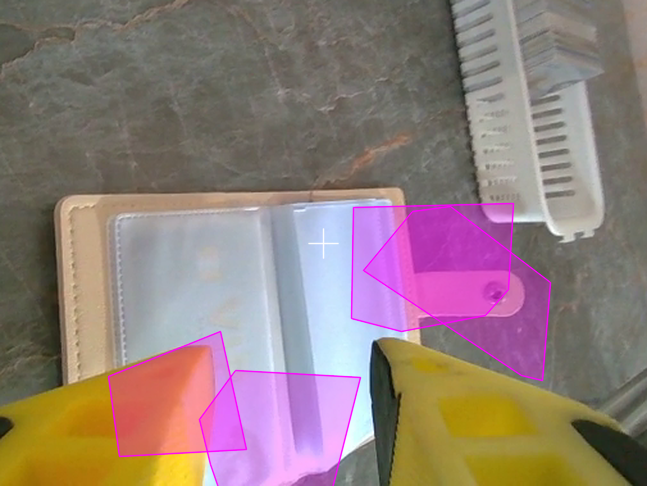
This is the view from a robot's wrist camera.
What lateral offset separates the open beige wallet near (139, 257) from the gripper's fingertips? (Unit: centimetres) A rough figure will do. Left: 4 cm.
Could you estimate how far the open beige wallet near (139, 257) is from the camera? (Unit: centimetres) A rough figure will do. 15 cm.
